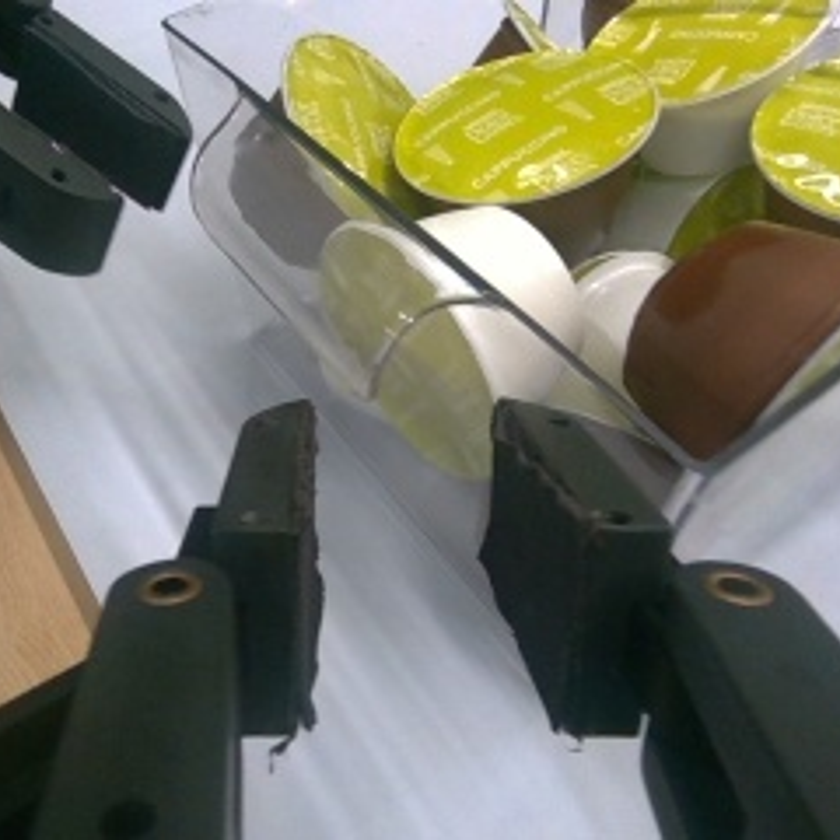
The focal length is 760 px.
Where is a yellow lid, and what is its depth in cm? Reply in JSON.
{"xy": [537, 120], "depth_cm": 15.2}
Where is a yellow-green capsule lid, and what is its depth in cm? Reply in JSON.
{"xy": [701, 43], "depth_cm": 17.3}
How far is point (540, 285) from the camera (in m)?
0.13
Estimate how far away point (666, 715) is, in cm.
7.0
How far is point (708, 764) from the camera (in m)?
0.06
